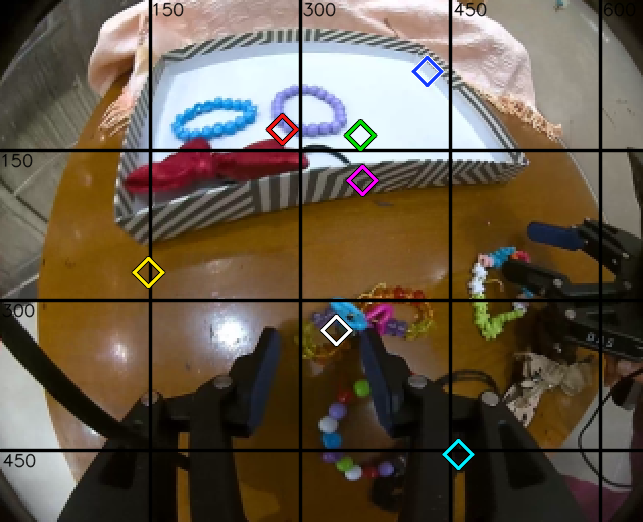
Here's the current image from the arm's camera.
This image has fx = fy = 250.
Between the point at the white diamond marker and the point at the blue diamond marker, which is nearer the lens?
the point at the white diamond marker

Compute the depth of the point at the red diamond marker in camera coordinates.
172 millimeters

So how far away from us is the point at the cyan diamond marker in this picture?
103 millimeters

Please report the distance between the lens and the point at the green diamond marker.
180 millimeters

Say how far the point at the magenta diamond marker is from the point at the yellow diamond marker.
141 millimeters

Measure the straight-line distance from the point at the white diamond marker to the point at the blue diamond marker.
340 millimeters

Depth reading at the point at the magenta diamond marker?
140 millimeters

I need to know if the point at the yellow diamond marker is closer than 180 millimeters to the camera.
yes

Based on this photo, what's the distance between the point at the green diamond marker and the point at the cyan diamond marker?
239 millimeters

